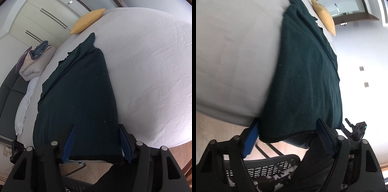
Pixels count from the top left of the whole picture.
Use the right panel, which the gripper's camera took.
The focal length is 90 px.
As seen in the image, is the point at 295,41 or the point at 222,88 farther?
the point at 295,41

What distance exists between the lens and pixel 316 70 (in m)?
0.229

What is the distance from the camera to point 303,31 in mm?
198

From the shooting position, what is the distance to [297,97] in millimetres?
143

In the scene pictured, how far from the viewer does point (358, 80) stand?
150.3 cm

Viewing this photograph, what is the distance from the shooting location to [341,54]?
1750mm

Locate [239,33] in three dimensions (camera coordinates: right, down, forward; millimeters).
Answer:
(-61, -73, 74)

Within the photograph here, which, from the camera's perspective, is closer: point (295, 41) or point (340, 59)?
point (295, 41)

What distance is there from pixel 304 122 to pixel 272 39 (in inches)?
5.69

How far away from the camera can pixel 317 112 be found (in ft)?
0.647

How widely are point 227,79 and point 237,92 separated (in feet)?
0.054

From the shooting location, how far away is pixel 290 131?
0.404 feet

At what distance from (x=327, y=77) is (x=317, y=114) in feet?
0.558

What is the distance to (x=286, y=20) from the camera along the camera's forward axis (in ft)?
0.484

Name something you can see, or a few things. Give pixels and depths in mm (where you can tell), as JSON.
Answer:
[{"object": "dark green knit garment", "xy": [303, 77], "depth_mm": 163}, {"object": "white bed", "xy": [222, 62], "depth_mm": 62}, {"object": "black mesh chair", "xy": [268, 165]}]

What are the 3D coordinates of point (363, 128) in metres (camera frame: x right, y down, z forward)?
(0.340, 0.152, 0.306)

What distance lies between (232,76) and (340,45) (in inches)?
97.25

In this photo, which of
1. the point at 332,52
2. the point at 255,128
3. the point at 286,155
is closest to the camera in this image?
the point at 255,128
